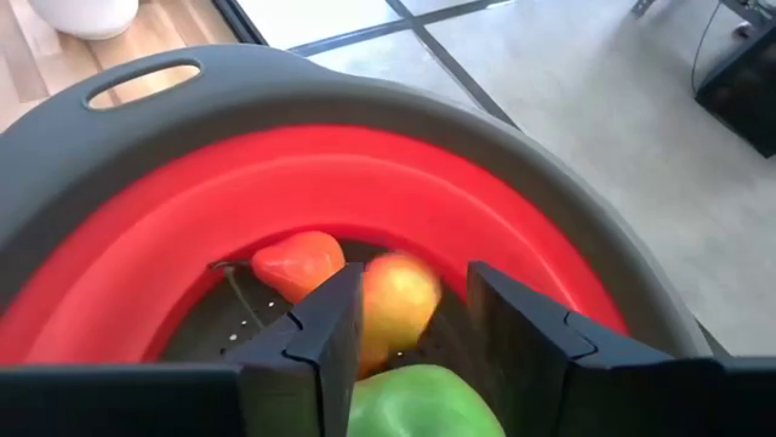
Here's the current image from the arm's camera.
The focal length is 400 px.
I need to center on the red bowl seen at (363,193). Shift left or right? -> left
